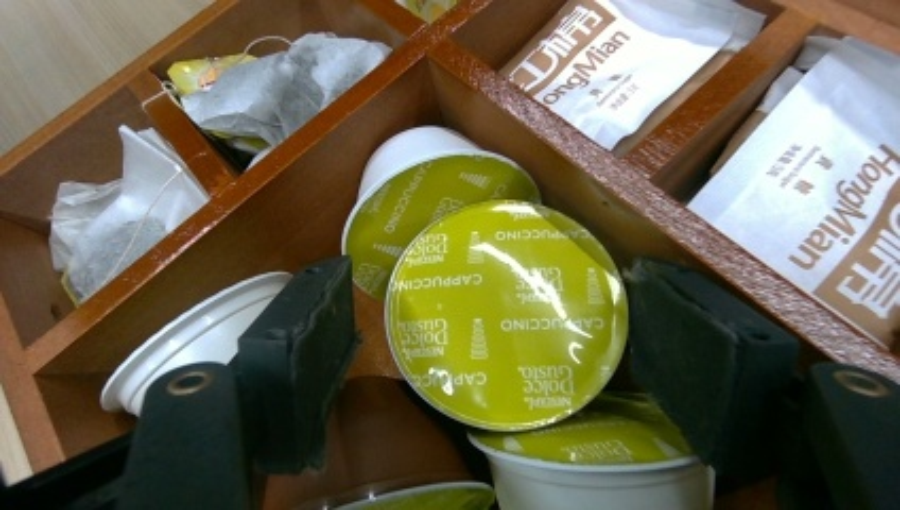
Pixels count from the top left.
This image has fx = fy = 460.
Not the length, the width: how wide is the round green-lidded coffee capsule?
0.046 metres
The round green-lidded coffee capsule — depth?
0.099 metres
